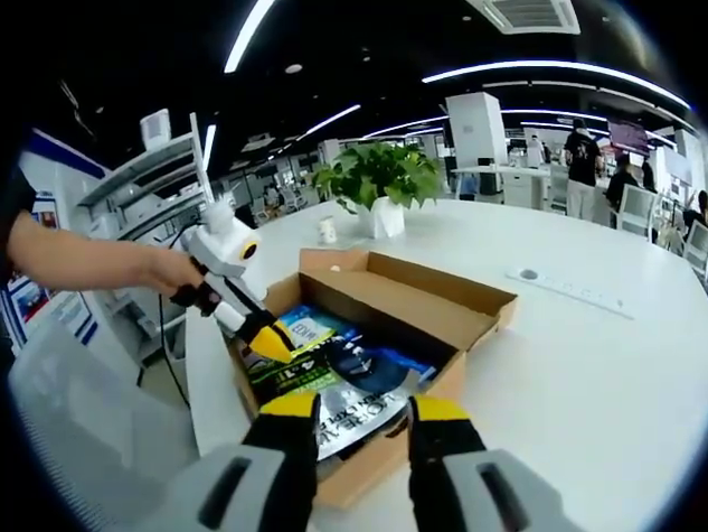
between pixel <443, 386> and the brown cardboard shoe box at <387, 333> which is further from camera the brown cardboard shoe box at <387, 333>
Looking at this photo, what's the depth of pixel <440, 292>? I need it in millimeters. 346 mm
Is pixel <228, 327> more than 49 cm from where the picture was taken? no
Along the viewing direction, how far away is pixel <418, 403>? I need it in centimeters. 8.8 cm
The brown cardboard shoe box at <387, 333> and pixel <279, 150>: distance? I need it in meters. 6.999 m
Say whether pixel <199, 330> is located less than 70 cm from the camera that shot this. yes
